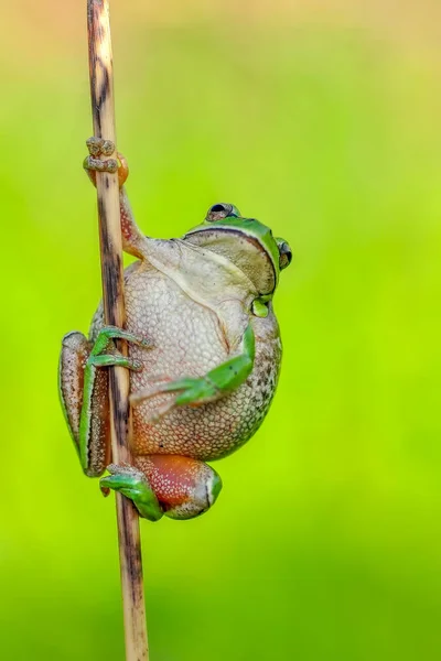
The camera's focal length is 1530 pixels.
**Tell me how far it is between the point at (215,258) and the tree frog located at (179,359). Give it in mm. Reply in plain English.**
Going straight from the point at (215,258) to the tree frog located at (179,359) covers 17 mm.

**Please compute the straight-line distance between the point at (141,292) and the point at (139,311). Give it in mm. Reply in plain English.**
The vector from the point at (141,292) to the point at (139,311) has a length of 3 mm.

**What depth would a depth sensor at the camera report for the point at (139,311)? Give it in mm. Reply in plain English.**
Looking through the camera, the point at (139,311) is about 229 mm away.

